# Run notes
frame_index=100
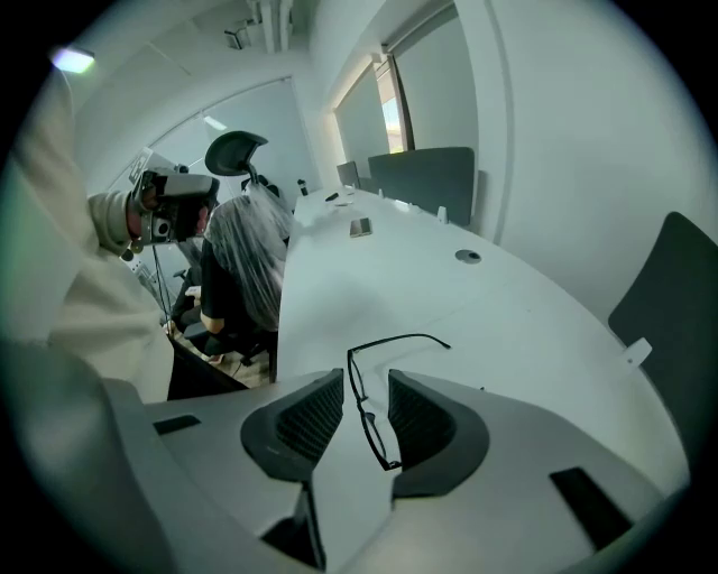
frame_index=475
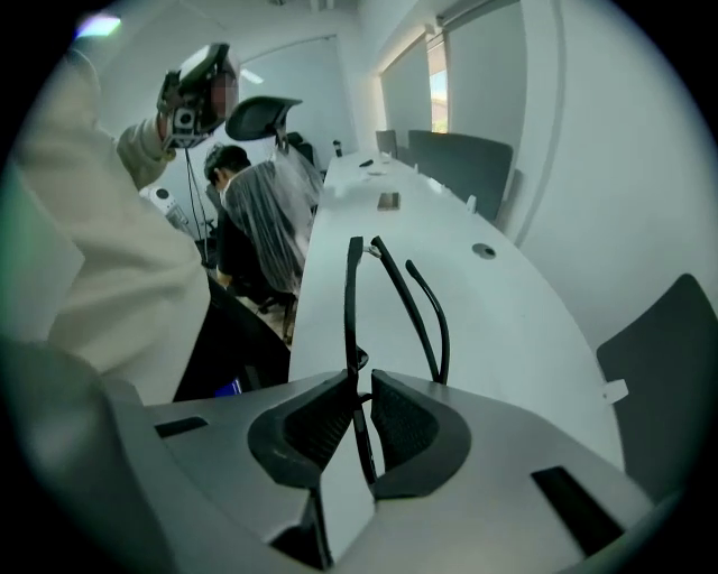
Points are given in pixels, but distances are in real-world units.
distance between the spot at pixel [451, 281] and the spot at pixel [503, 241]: 26.7 centimeters.
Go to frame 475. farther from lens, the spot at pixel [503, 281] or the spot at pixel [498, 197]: The spot at pixel [498, 197].
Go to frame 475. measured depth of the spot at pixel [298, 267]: 77.8 centimeters.
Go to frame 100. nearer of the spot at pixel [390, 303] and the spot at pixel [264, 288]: The spot at pixel [390, 303].
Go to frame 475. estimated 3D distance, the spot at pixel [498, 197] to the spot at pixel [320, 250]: 56.9 centimeters.
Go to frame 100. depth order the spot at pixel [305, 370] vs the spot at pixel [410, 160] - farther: The spot at pixel [410, 160].
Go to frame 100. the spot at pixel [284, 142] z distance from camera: 163.6 centimeters.
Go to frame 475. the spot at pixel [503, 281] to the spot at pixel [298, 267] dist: 78.3 centimeters.
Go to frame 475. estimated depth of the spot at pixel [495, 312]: 29.1 centimeters.
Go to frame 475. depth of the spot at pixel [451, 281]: 35.6 centimeters.
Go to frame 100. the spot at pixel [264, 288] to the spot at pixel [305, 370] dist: 51.5 centimeters.
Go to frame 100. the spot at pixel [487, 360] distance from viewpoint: 20.5 centimeters.
